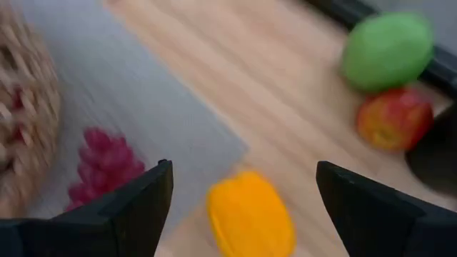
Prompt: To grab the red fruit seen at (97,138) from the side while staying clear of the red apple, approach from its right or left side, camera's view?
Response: Left.

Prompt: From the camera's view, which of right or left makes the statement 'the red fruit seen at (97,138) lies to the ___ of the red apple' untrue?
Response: Right.

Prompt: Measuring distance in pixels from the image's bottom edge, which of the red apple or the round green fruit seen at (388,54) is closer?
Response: The red apple.

